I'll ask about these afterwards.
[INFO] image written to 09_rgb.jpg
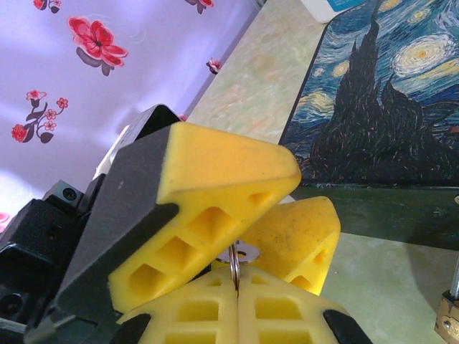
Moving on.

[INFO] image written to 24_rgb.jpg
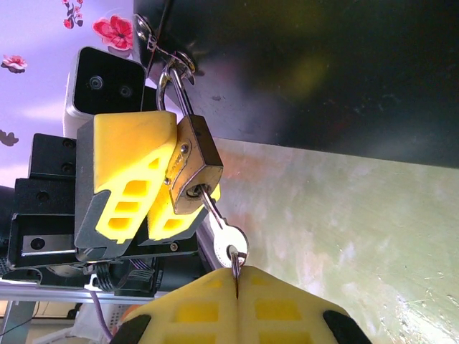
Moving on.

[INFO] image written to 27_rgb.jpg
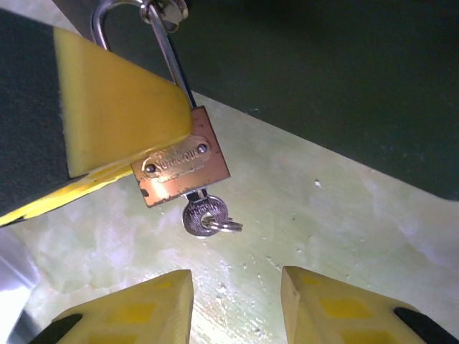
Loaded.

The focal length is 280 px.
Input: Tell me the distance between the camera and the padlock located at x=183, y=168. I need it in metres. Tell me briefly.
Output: Estimated at 0.090 m.
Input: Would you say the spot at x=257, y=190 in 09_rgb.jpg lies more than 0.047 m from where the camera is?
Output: yes
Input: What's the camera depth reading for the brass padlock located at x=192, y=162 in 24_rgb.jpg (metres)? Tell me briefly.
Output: Looks like 0.094 m.
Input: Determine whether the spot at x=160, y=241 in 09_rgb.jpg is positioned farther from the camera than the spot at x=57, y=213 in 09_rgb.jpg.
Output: no
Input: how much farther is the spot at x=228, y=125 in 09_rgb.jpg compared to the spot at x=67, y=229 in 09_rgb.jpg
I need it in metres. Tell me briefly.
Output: Approximately 0.366 m.
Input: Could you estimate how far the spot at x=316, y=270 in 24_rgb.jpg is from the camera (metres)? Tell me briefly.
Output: 0.215 m, roughly.
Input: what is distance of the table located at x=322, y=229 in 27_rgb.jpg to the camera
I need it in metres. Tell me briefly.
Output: It's 0.141 m away.
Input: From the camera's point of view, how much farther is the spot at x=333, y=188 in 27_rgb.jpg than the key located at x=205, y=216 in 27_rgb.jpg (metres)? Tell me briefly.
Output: Just about 0.046 m.
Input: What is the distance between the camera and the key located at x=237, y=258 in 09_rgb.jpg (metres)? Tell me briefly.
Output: I'd say 0.086 m.
